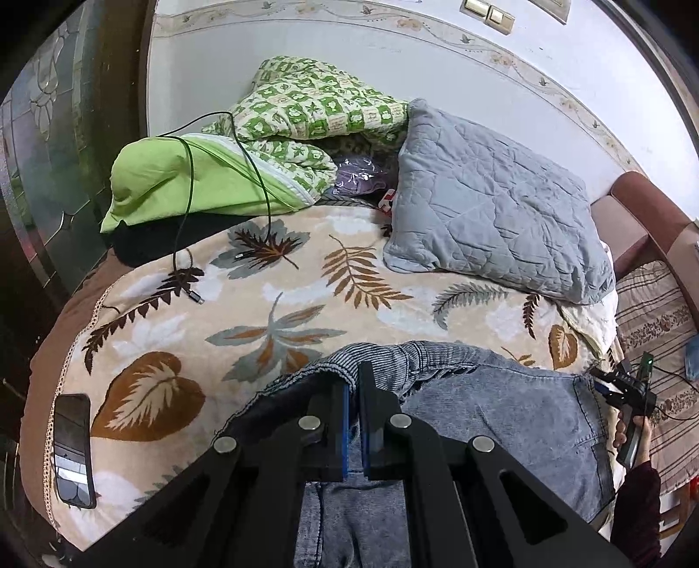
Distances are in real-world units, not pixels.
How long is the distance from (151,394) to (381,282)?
382mm

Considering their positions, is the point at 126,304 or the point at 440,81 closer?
the point at 126,304

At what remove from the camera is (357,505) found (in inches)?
7.90

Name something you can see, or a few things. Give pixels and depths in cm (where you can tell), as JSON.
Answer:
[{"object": "phone", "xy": [72, 450]}, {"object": "black cable", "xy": [187, 245]}, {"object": "grey quilted pillow", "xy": [494, 206], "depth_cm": 45.5}, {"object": "leaf-patterned blanket", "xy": [284, 306], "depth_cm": 37.1}]

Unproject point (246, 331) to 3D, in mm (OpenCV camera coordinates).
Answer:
(-132, 40, 331)

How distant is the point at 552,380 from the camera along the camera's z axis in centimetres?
37.6

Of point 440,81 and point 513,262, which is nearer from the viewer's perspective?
point 513,262

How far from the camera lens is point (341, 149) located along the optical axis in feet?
1.922

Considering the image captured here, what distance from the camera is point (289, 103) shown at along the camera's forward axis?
0.380 m

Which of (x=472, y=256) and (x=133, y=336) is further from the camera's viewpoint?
(x=472, y=256)

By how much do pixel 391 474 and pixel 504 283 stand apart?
57.2cm

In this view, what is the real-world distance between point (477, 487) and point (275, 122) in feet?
1.652

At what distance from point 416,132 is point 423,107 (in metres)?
0.071

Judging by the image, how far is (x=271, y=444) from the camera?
6.8 cm

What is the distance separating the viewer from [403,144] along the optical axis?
557 mm

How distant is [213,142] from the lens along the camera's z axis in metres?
0.326

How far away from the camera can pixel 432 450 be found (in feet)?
0.207

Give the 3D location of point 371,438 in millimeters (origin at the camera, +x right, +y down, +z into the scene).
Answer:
(7, 42, 74)
